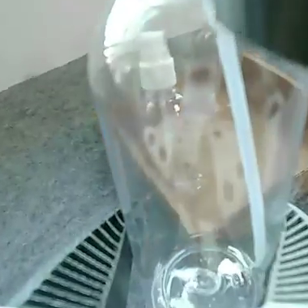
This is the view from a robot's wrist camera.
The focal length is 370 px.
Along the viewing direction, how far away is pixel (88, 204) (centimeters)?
30.9 cm

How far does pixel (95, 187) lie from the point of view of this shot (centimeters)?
32.0 cm

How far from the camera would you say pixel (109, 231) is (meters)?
0.115 m

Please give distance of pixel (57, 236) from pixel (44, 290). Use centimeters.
21.3 cm

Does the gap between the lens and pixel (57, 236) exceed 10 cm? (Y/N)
Y

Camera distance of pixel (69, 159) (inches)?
13.8 in

